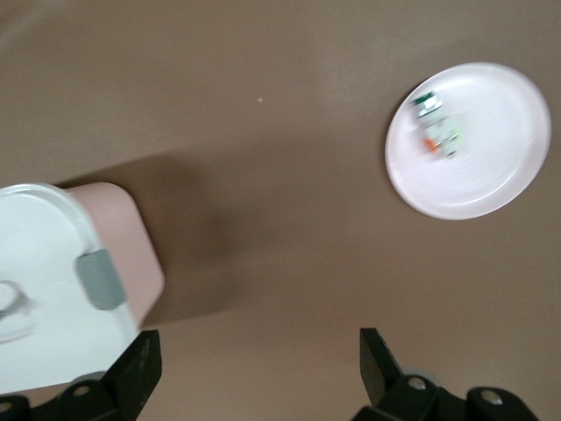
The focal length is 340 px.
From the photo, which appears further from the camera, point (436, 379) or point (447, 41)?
point (436, 379)

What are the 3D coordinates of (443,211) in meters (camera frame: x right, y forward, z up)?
(0.212, 0.444, 0.000)

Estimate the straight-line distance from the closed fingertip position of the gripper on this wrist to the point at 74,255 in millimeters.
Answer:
275

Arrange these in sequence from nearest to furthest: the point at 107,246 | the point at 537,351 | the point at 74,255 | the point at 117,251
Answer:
the point at 74,255 → the point at 107,246 → the point at 117,251 → the point at 537,351

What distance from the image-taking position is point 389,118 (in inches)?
16.83

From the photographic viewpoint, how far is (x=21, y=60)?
45.5 centimetres

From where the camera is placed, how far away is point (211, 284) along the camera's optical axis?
522 mm

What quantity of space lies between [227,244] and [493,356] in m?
0.432

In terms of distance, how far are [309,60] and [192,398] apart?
576 millimetres

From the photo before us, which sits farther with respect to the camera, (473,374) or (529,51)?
(473,374)

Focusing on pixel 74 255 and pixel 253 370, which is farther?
pixel 253 370

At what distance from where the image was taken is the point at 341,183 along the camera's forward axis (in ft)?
1.500

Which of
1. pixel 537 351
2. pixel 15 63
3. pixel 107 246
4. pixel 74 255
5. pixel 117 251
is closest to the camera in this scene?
pixel 74 255

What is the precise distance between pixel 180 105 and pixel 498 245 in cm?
46.8

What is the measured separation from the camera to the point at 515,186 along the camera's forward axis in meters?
0.422

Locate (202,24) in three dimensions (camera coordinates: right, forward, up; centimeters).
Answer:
(-9.9, 42.0, 23.3)

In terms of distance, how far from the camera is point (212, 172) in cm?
47.2

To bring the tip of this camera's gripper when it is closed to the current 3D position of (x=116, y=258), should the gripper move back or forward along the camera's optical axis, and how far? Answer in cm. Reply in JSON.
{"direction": "forward", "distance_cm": 22.8}

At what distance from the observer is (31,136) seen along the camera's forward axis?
48.4 cm

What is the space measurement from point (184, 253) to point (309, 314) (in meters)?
0.212

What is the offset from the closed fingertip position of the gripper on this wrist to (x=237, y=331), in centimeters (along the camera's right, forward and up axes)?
(-6.0, 37.7, -13.1)

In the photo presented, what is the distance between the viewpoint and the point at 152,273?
1.578ft

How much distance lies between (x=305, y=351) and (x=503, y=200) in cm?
35.7

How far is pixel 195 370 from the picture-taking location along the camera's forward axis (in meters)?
0.572

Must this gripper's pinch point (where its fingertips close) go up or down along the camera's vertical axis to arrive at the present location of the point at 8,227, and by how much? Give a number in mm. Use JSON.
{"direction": "up", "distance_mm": 44}

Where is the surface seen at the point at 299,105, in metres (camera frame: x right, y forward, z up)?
(0.022, 0.435, 0.136)

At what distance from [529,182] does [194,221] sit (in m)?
0.449
